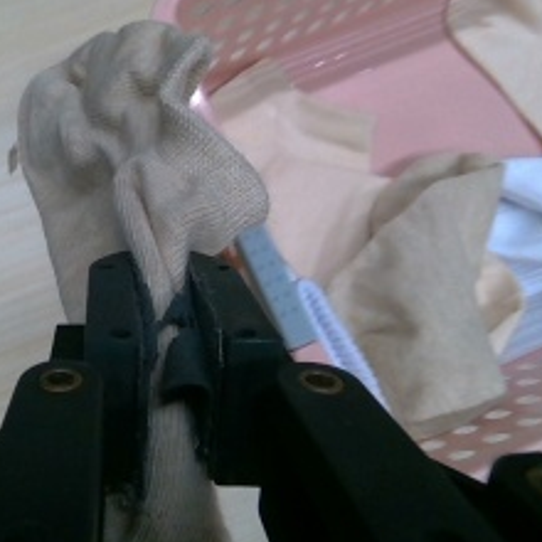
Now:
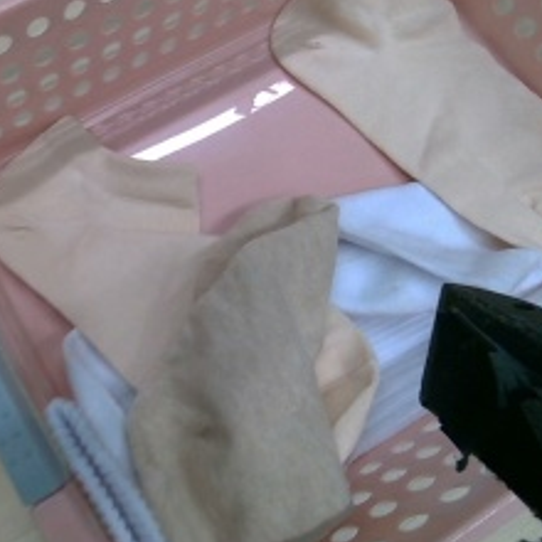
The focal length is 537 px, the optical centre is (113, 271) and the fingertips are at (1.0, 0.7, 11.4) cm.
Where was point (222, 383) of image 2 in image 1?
[412, 288]
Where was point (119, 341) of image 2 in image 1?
[302, 253]
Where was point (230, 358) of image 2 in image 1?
[419, 270]
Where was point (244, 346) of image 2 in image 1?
[431, 262]
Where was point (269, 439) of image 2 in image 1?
[448, 335]
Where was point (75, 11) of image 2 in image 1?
out of view
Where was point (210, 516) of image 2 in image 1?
[388, 390]
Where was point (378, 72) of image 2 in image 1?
[538, 55]
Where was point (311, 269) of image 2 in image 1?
[479, 212]
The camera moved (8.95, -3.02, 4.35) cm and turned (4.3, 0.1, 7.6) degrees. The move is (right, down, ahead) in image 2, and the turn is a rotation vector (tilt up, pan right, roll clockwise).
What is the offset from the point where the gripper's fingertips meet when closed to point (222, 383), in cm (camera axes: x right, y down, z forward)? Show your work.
In image 1: (412, 288)
Lens distortion: small
Without the rotation = (412, 288) rotated by (-4.3, -0.1, -7.6) degrees = (414, 289)
Disparity in x = 414 - 222 = 192 px
Pixels from centre = 414 - 113 = 301 px
Depth = (focal length · move right - pixels from centre · move ahead) / disparity = (537 · 8.95 - 301 · 4.35) / 192 = (4806.15 - 1309.35) / 192 = 3496.8 / 192 = 18.2 cm
Right of the camera = (x - centre x) · depth / focal length = (222 - 113) · 18.2 / 537 = 3.7 cm
Down from the camera = (y - centre y) · depth / focal length = (383 - 271) · 18.2 / 537 = 3.8 cm
Offset = (right, down, depth) - fingertips = (3.7, 3.8, 18.2) - (1.0, 0.7, 11.4) = (2.7, 3.1, 6.8) cm
Between the fingers? no
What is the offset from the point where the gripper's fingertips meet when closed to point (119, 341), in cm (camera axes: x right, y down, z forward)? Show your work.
In image 1: (302, 253)
Lens distortion: small
Without the rotation = (302, 253) rotated by (-4.3, -0.1, -7.6) degrees = (299, 268)
Disparity in x = 299 - 119 = 180 px
Pixels from centre = 299 - 113 = 186 px
Depth = (focal length · move right - pixels from centre · move ahead) / disparity = (537 · 8.95 - 186 · 4.35) / 180 = (4806.15 - 809.1) / 180 = 3997.05 / 180 = 22.2 cm
Right of the camera = (x - centre x) · depth / focal length = (119 - 113) · 22.2 / 537 = 0.2 cm
Down from the camera = (y - centre y) · depth / focal length = (341 - 271) · 22.2 / 537 = 2.9 cm
Offset = (right, down, depth) - fingertips = (0.2, 2.9, 22.2) - (1.0, 0.7, 11.4) = (-0.8, 2.2, 10.8) cm
Between the fingers? no
